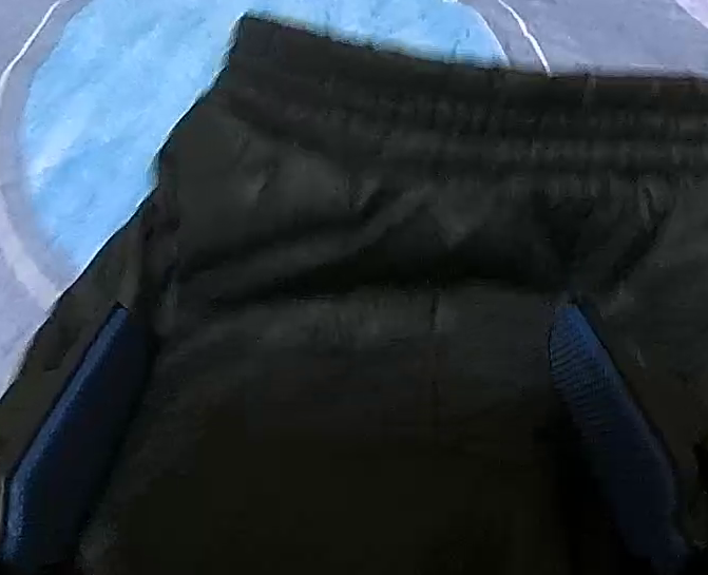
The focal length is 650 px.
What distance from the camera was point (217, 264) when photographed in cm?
13.3

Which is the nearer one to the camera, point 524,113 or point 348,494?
point 348,494

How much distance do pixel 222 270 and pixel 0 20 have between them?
128mm

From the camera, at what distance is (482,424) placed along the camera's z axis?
12.2 centimetres

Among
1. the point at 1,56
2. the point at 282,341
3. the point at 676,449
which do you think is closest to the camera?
the point at 676,449

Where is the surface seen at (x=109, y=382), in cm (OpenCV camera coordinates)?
(-4.0, 1.7, 10.2)

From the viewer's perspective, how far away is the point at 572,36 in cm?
19.2

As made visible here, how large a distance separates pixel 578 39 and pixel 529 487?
0.147m

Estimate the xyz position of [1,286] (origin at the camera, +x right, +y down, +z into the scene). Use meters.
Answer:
(-0.083, 0.003, 0.138)

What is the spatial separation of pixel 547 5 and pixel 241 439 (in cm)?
17.0

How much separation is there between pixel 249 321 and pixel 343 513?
46 millimetres

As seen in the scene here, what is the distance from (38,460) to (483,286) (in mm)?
97

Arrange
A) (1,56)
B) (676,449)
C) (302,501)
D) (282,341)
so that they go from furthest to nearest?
(1,56), (282,341), (302,501), (676,449)

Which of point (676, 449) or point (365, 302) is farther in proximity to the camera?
point (365, 302)

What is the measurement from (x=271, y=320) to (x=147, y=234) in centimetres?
3.2

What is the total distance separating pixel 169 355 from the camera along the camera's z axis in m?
0.130

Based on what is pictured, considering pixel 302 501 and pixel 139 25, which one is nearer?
pixel 302 501

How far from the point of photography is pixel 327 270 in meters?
0.134

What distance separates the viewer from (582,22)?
19.6 centimetres

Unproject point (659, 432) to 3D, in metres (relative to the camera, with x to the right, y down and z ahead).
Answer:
(0.040, 0.021, 0.079)

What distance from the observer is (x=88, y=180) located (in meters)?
0.153

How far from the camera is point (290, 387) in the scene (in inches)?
4.93

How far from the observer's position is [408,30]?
0.614ft
